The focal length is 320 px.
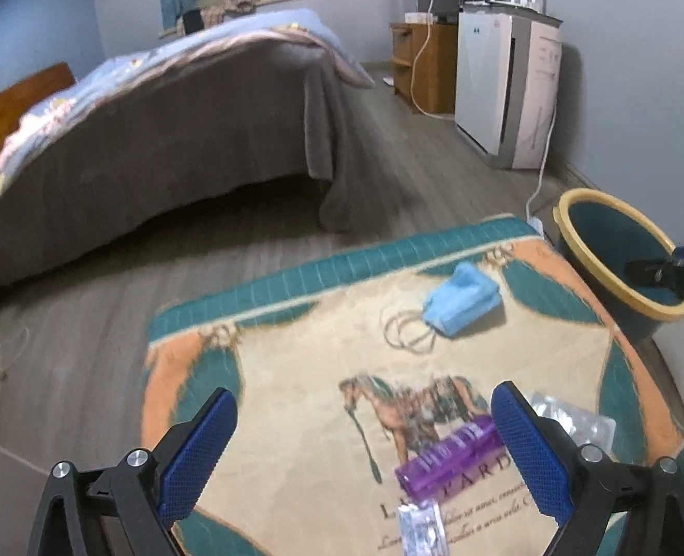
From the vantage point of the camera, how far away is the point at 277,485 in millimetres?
211

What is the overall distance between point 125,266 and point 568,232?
1065mm

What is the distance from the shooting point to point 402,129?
1.292 metres

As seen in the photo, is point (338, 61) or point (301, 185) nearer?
point (338, 61)

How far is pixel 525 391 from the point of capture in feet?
0.777

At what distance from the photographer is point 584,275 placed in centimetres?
30.7

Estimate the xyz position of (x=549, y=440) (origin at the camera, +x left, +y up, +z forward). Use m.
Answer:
(-0.055, -0.043, 0.064)

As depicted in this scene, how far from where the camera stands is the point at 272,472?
219 mm

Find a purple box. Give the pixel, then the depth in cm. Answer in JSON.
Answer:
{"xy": [451, 458], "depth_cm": 18.7}

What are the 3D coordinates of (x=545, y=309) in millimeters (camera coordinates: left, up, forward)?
(-215, -31, 287)

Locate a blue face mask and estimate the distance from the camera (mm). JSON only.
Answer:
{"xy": [461, 297], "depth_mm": 290}

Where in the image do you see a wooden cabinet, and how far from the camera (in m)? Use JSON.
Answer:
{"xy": [425, 67], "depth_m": 1.266}

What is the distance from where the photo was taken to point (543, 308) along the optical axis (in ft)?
0.948

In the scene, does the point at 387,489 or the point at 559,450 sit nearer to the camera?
the point at 559,450

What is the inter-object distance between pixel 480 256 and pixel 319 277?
0.613ft

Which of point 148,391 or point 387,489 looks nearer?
point 387,489

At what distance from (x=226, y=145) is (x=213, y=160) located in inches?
2.04

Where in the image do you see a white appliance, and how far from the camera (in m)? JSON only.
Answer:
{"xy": [513, 88], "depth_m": 0.770}

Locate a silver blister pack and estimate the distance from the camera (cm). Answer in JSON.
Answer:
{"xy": [575, 419], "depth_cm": 19.1}

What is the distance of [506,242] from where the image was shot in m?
0.357

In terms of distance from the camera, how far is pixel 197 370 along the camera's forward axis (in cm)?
28.9

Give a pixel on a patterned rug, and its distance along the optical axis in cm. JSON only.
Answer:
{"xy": [314, 362], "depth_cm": 28.9}

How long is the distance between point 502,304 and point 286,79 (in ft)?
1.964
